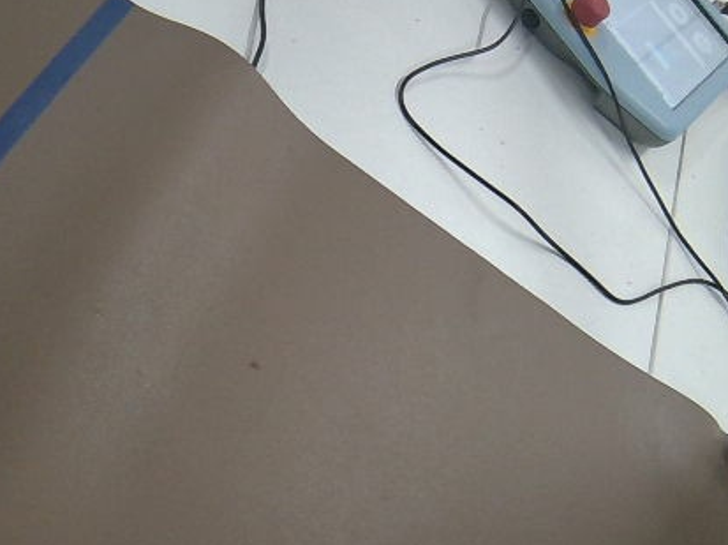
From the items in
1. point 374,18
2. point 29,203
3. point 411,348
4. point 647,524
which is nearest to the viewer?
point 29,203

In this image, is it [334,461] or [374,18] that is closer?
[334,461]

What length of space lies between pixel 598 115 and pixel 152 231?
0.49 meters

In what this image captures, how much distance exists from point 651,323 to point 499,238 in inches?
5.59

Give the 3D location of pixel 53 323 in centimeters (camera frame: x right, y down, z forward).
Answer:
(-10.4, 1.7, 26.7)

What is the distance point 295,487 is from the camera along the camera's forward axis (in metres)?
0.29

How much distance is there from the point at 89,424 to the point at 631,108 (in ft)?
1.81

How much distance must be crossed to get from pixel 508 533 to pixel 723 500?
5.57 inches

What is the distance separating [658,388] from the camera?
0.42 meters

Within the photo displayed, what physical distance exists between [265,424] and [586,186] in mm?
431

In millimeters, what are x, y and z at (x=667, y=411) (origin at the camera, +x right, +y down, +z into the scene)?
(149, 69, 415)

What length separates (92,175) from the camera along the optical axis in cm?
30.0

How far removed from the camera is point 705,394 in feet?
2.04

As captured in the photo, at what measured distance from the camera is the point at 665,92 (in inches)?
28.16

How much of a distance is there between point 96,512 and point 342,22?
0.42m

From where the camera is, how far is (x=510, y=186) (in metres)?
0.61

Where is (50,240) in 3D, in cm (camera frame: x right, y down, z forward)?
(-10.9, -1.1, 27.9)

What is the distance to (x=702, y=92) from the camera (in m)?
0.75

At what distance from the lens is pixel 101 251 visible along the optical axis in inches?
11.36

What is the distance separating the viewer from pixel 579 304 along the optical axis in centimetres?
59.2

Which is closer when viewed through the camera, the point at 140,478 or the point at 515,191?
the point at 140,478

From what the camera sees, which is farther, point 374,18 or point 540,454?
point 374,18

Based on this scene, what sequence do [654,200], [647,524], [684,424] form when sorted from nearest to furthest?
1. [647,524]
2. [684,424]
3. [654,200]
